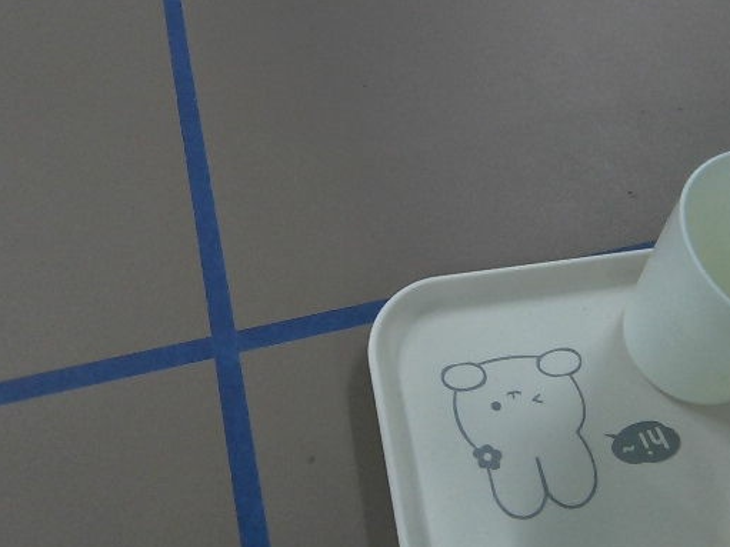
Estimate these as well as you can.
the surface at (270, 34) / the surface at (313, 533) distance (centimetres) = 27
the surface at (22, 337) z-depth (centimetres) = 28
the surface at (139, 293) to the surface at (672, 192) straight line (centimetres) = 26
